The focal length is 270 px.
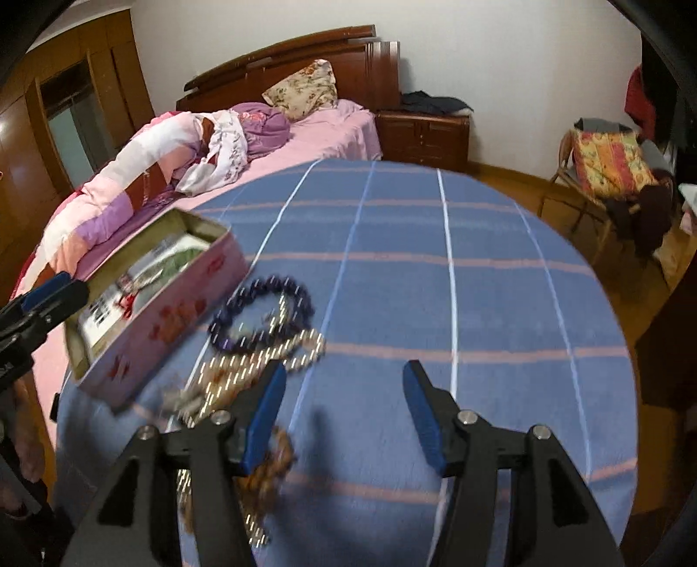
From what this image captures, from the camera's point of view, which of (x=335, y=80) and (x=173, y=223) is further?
(x=335, y=80)

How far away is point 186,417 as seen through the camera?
129 mm

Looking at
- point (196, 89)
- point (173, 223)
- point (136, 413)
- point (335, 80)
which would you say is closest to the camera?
point (136, 413)

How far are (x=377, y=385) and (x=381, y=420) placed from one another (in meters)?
0.023

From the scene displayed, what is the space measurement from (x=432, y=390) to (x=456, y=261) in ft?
0.499

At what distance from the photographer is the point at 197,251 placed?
0.790 feet

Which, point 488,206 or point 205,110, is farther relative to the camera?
point 205,110

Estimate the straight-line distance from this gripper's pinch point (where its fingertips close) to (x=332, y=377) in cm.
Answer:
3.9

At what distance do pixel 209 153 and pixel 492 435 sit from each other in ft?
3.537

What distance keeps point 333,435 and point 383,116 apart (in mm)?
1567

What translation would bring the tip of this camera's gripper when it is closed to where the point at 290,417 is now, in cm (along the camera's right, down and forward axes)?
(-3.1, 3.5, 2.0)

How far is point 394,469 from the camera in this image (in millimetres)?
120

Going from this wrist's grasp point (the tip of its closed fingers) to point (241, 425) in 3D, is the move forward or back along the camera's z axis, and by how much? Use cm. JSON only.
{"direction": "back", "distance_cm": 5.7}

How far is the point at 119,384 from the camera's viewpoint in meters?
0.154

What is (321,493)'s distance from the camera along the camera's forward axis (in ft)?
0.380

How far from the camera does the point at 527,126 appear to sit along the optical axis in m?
1.165

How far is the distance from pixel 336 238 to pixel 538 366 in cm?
20.5

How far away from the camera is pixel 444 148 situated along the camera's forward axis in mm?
1226

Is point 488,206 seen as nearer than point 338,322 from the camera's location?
No

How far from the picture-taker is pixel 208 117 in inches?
32.69

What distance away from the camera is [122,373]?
0.155m

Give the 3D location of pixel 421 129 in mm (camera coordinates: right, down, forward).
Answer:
(447, -924, 1203)

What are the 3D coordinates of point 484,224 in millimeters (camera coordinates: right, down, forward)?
(145, -74, 234)

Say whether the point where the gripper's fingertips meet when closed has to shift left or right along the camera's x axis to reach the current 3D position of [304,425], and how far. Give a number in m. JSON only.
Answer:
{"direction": "left", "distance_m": 0.022}

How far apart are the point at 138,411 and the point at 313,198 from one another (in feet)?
0.956

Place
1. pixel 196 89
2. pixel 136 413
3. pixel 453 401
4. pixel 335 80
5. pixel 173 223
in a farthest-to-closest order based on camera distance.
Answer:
pixel 196 89
pixel 335 80
pixel 173 223
pixel 136 413
pixel 453 401

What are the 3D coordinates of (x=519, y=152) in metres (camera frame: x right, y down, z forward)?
(1.236, -1.005, 1.335)
